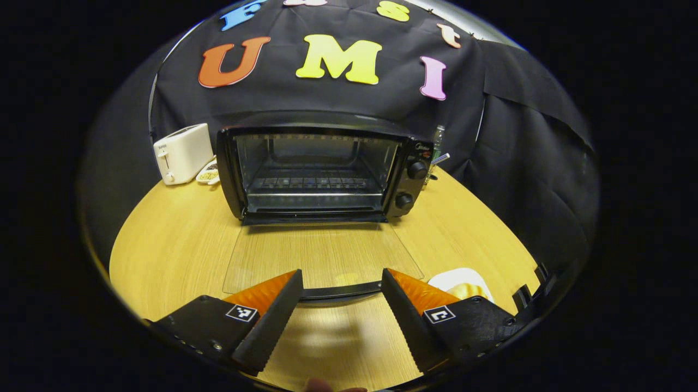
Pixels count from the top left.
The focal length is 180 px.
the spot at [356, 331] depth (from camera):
15cm
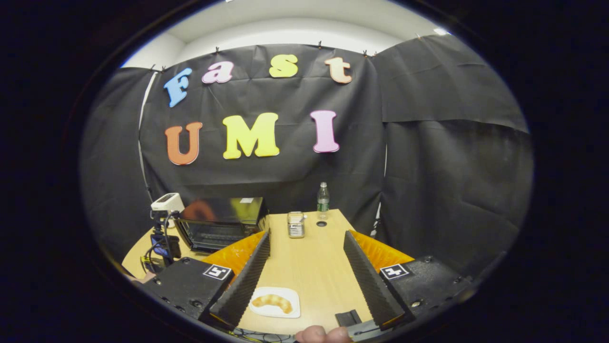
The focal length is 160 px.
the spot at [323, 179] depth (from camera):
96cm
